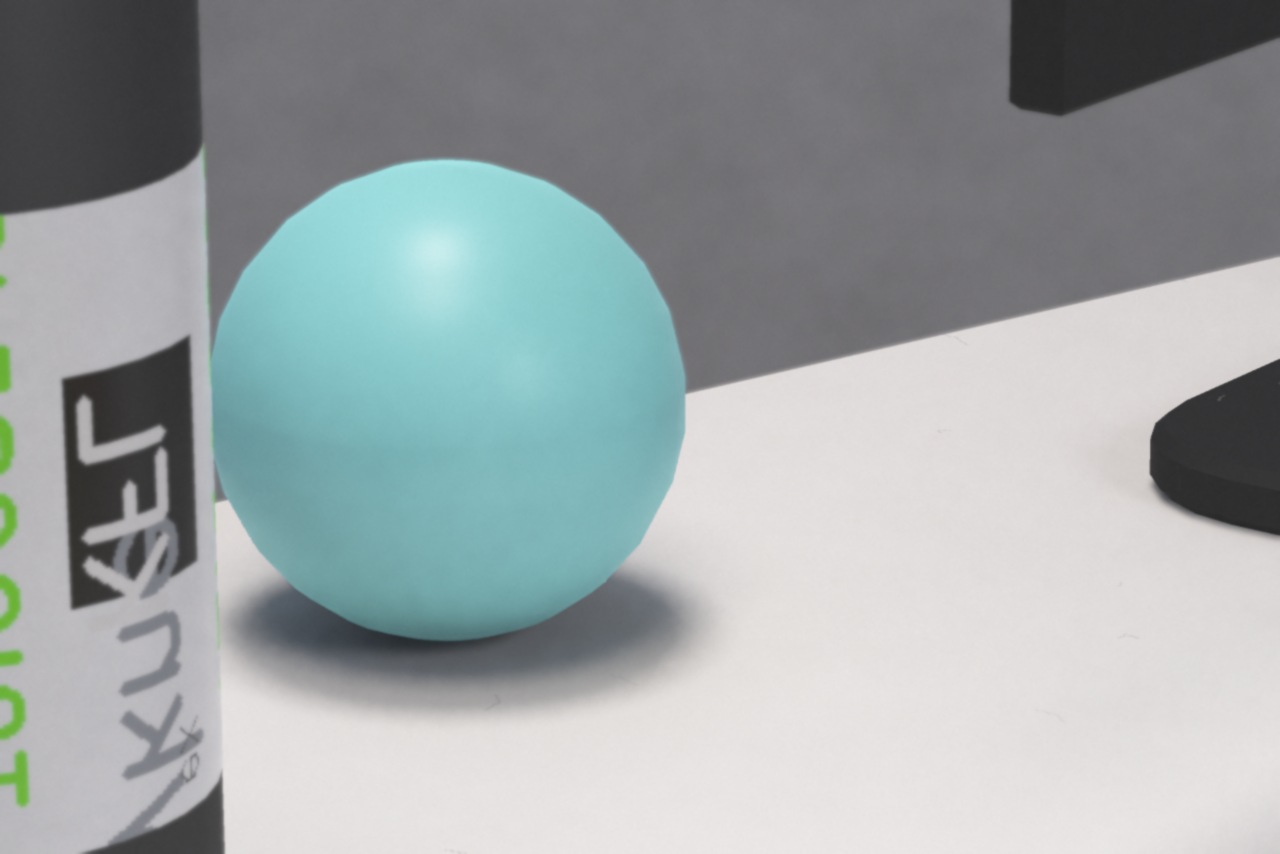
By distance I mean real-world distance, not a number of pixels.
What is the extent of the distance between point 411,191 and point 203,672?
0.161m

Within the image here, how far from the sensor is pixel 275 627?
789 mm

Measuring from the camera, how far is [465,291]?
746 millimetres

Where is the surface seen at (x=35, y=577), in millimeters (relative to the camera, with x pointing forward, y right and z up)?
(588, -67, -17)

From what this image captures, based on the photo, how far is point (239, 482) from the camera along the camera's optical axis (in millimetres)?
763

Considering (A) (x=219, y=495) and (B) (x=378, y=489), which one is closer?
(B) (x=378, y=489)

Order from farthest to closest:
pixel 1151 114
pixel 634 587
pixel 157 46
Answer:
pixel 1151 114 → pixel 634 587 → pixel 157 46

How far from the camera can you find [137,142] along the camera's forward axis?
1.914ft

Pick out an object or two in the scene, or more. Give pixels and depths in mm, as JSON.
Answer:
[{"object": "ball", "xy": [446, 400], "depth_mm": 743}]

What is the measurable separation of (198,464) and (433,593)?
15.3 centimetres

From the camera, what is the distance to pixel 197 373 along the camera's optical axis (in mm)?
603

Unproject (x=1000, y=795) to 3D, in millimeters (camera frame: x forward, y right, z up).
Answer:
(723, 49, -50)

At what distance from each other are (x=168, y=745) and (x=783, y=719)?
163mm

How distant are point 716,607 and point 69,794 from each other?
0.213 m

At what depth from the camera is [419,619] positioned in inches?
30.02

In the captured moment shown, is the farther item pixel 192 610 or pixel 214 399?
pixel 214 399

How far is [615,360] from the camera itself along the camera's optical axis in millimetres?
754

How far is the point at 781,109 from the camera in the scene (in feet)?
10.618
